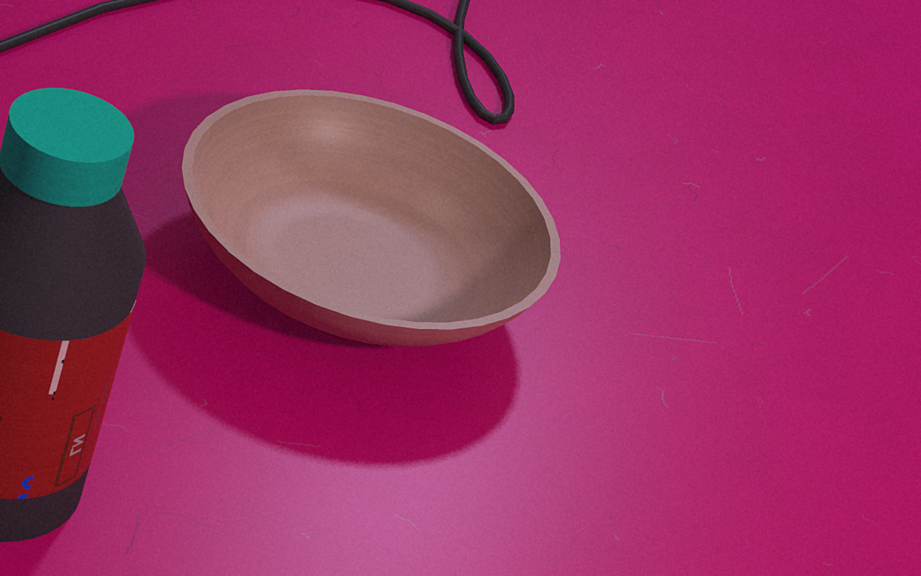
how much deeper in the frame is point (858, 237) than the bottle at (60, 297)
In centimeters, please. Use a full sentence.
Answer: The extra depth of point (858, 237) over the bottle at (60, 297) is 27.9 centimetres.
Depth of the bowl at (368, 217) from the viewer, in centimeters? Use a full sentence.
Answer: The distance between the camera and the bowl at (368, 217) comes out to 87.3 centimetres.
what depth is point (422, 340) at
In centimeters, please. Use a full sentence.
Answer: Measured from the camera, point (422, 340) is 80.3 centimetres away.
